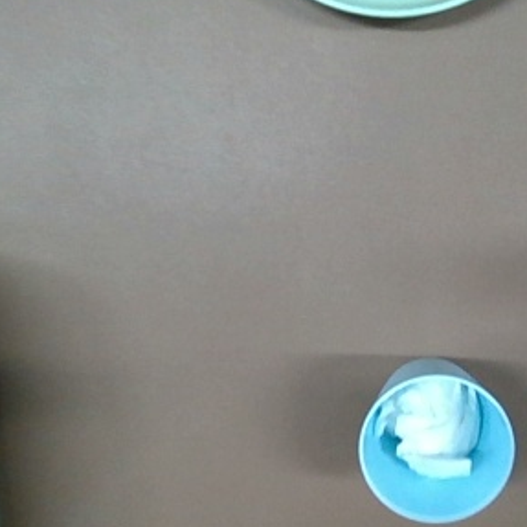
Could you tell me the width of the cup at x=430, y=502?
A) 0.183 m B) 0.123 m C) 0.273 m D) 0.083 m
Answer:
D
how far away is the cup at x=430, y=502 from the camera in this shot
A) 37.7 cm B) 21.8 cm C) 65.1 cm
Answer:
A
